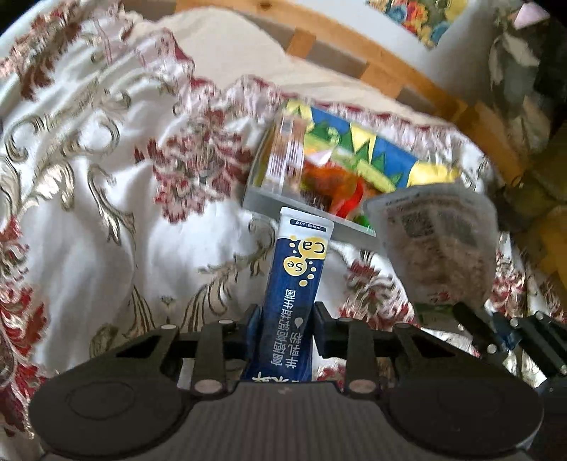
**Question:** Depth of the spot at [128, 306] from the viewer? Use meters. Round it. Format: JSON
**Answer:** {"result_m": 0.16}

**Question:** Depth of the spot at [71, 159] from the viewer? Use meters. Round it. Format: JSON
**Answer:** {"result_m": 0.14}

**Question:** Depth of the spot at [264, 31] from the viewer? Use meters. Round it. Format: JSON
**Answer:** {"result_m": 0.41}

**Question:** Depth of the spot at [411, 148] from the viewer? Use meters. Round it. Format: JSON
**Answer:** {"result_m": 0.48}

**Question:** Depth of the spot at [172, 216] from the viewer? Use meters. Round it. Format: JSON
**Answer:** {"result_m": 0.23}

